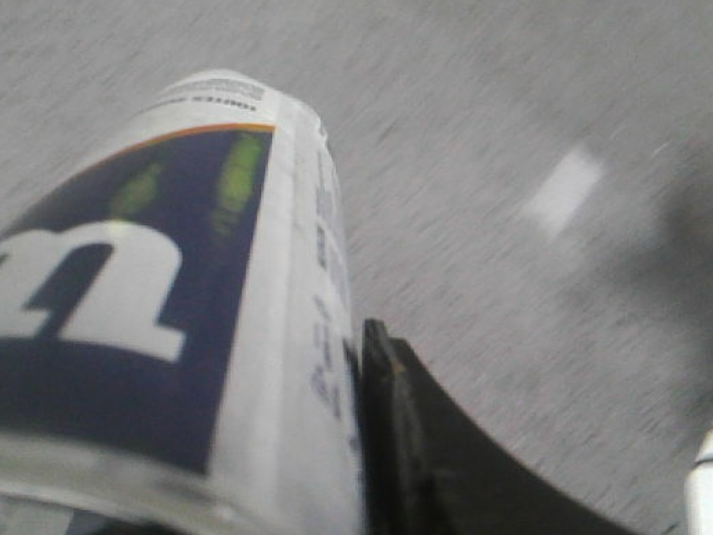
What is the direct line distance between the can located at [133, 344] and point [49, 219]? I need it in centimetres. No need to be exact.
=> 4 cm.
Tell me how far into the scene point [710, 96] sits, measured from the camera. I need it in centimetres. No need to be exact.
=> 49 cm.
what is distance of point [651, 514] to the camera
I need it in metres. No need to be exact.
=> 0.36 m.
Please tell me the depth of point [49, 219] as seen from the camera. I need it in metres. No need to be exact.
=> 0.11 m.
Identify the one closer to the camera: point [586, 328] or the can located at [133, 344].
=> The can located at [133, 344].
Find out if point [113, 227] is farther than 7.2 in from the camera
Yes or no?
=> No.
